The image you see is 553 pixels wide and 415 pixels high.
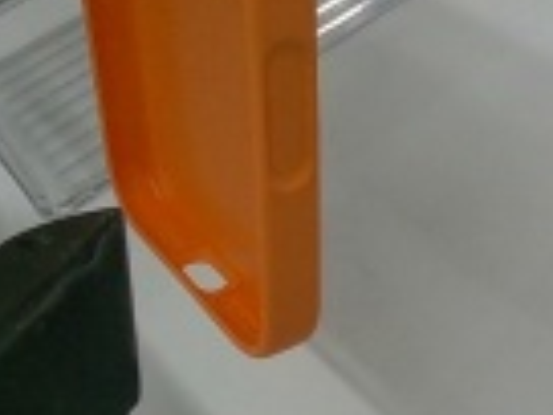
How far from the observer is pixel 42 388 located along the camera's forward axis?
0.076 m

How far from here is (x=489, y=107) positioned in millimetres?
270

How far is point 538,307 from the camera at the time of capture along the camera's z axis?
0.724 ft

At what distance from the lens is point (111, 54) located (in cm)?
20.3

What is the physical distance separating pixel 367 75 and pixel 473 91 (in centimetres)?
3.8

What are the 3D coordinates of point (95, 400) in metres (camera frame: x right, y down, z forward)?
(-0.016, 0.018, 0.086)

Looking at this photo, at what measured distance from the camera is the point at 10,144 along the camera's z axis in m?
0.308

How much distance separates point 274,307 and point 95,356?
0.068 metres

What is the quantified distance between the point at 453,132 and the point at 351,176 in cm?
3.4

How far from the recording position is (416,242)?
9.65 inches

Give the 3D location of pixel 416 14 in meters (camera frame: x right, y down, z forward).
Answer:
(0.050, -0.068, 0.309)

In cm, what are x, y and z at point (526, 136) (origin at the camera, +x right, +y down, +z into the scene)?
(7.6, -2.1, 25.9)

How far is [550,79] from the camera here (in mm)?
271

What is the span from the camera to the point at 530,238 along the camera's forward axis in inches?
9.26

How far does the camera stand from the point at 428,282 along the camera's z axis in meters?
0.235
